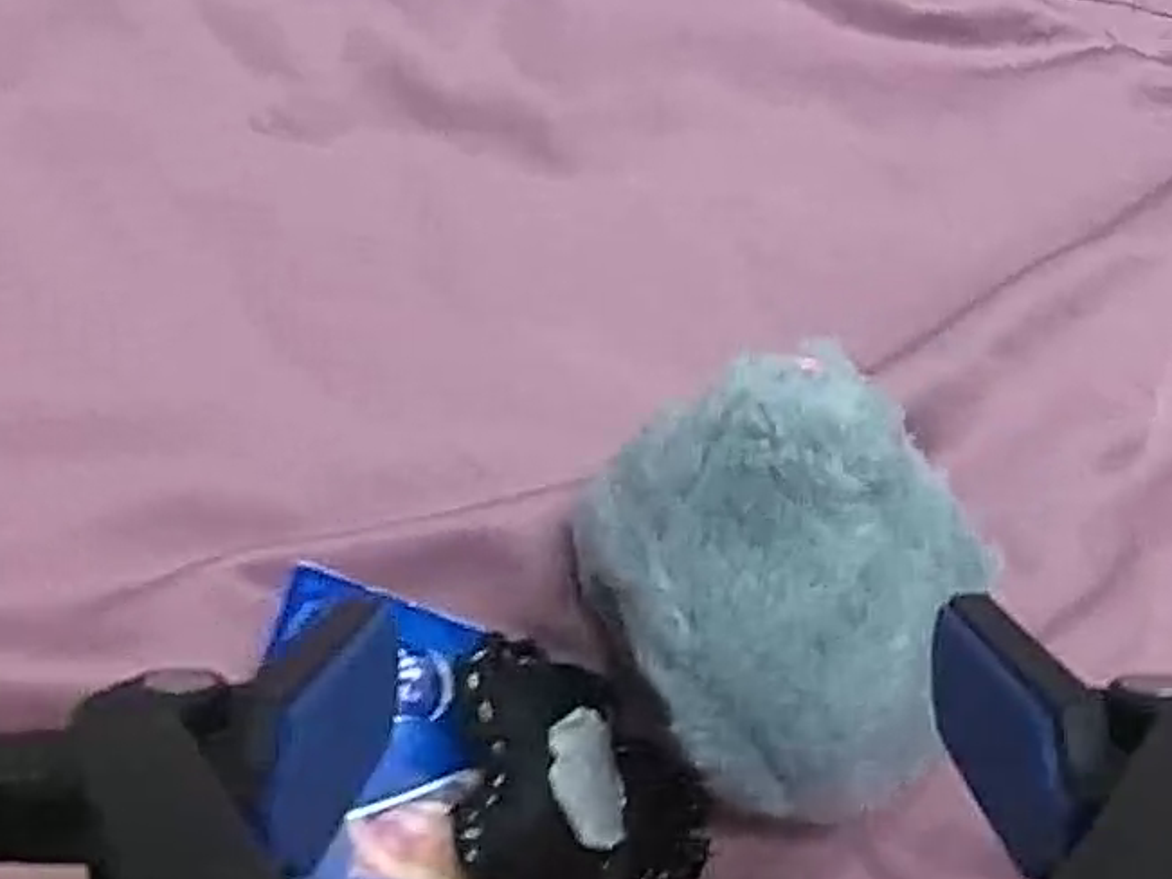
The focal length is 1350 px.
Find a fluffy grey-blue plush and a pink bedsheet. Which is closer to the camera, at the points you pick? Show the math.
Fluffy grey-blue plush: at (782, 571), depth ≈ 22.7 cm
Pink bedsheet: at (328, 146), depth ≈ 33.1 cm
Compare the depths: 22.7 < 33.1
Closer to the camera: fluffy grey-blue plush
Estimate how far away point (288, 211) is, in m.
0.318
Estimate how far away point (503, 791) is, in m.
0.233
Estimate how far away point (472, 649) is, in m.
0.242
